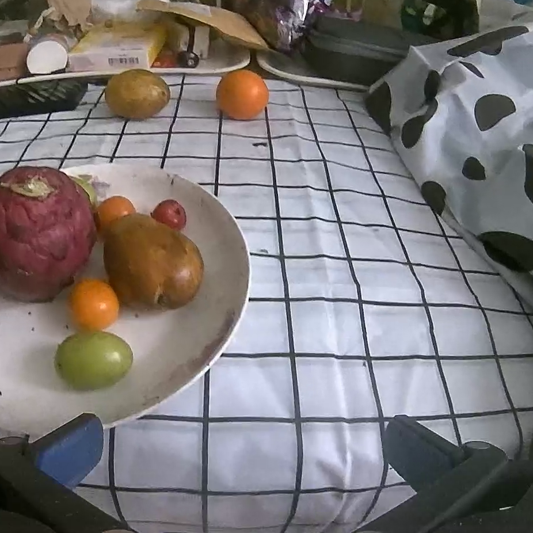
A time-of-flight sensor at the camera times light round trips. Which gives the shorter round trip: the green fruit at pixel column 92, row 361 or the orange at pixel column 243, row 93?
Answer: the green fruit
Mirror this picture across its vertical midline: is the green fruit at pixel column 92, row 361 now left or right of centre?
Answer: right
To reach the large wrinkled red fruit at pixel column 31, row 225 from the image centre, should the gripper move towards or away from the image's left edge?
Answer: towards
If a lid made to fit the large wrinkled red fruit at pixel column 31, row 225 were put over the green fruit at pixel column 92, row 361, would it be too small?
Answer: no
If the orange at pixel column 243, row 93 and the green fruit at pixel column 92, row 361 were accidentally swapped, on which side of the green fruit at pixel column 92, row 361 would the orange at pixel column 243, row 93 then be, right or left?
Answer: left
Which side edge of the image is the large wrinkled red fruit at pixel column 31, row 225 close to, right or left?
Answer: left
